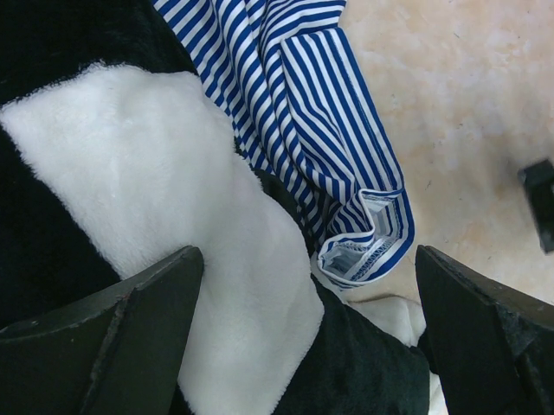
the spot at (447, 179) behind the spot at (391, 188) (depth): 56 mm
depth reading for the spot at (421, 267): 138 mm
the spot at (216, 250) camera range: 145 mm
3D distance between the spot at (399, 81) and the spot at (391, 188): 117 mm
